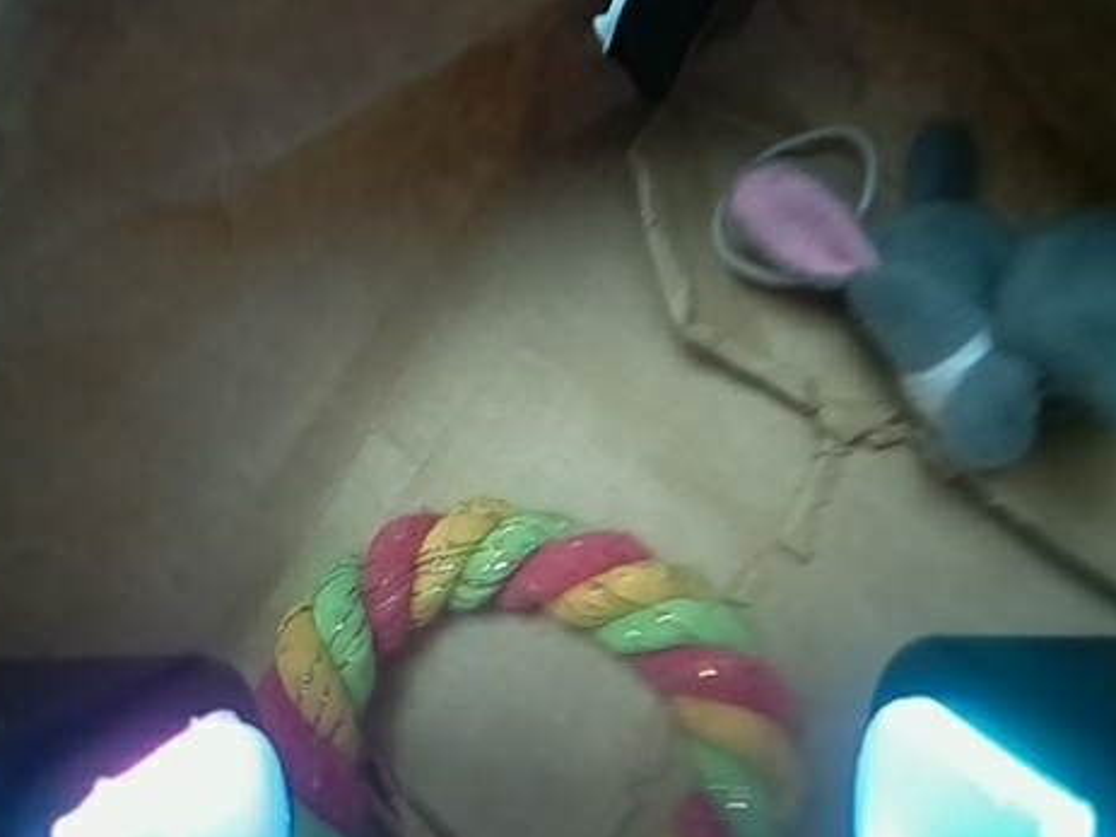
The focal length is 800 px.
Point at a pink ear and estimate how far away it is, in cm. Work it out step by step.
Pixel: (794, 220)
Endpoints: (741, 176), (854, 273)
Apparent size = √((854 − 741)² + (273 − 176)²) = 149 px
True size ≈ 2.5 cm
Depth = focal length × true size / apparent size = 800 × 2.5 / 149 = 13.4 cm
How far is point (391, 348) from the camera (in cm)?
15.0
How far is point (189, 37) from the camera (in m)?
0.09
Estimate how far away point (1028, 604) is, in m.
0.14
